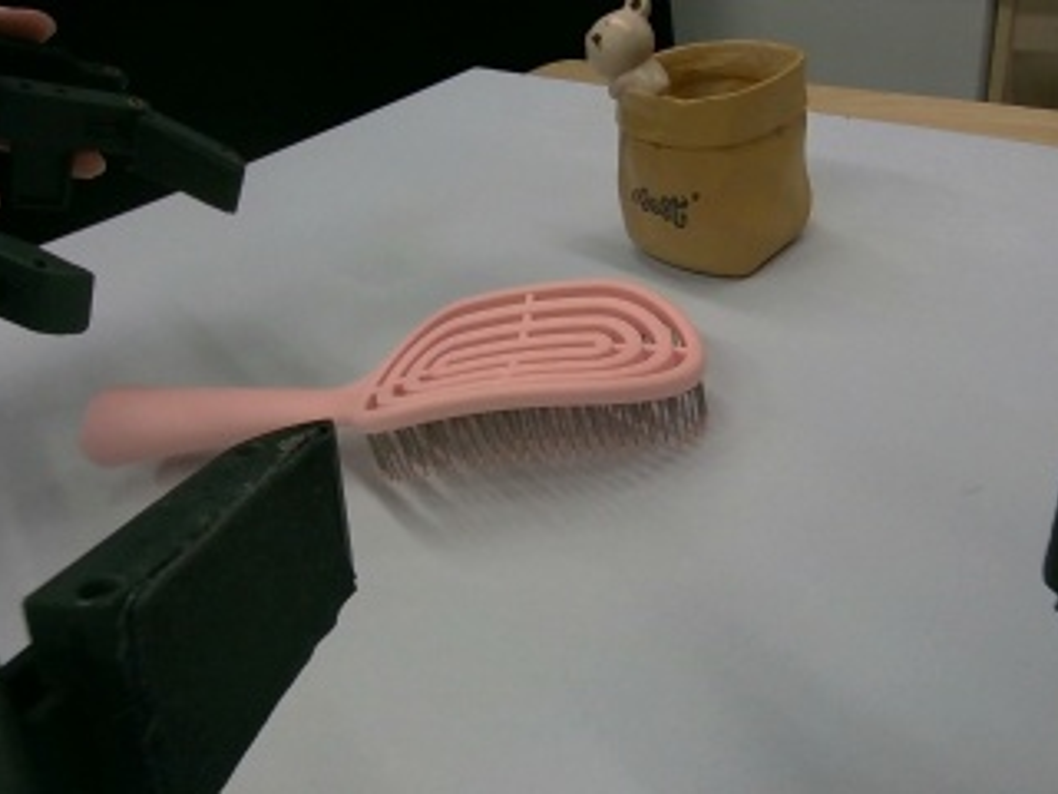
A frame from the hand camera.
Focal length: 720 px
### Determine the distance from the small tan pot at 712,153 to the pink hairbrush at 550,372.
Approximately 0.113 m.

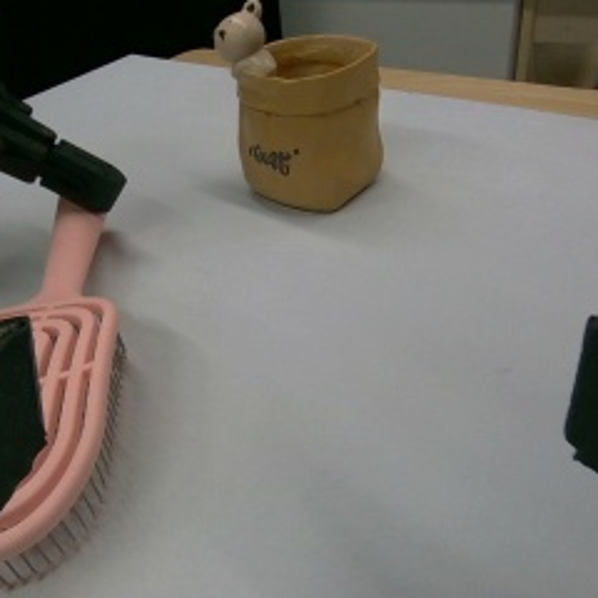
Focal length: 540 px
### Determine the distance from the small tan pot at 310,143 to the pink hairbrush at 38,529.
Approximately 0.214 m.

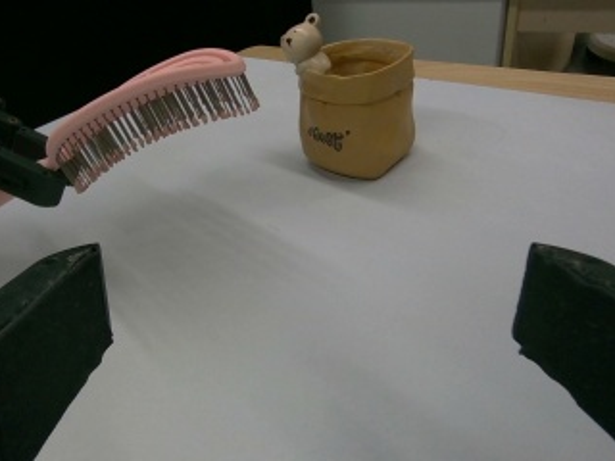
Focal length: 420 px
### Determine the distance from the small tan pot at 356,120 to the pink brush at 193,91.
Approximately 0.114 m.

